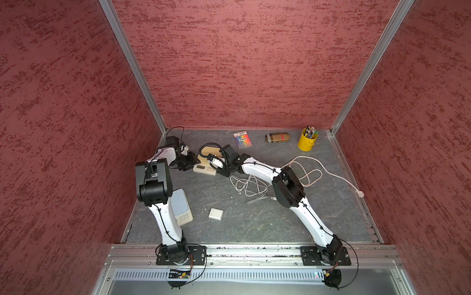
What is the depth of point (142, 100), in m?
1.022
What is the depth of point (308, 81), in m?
0.986
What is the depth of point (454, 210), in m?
0.561
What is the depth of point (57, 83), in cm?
54.2
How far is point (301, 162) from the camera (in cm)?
106.5
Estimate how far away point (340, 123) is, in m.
1.198
